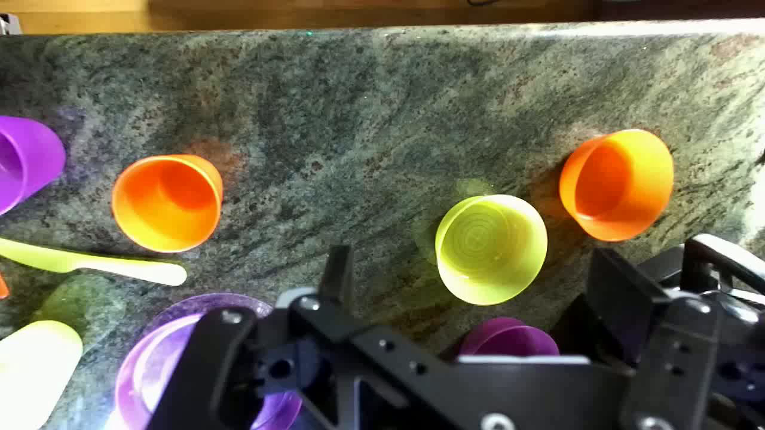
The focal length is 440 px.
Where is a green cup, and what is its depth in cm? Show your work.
Pixel: (492, 232)
Edge pixels: (487, 196), (495, 303)
Apparent size = sqrt((495 - 487)^2 + (303 - 196)^2) = 107 px
Real size: about 11.7 cm
Distance from the camera = focal length * real size / apparent size = 440 * 11.7 / 107 = 48.1 cm
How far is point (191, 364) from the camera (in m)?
0.09
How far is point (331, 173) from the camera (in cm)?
44.4
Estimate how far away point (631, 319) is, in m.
0.13
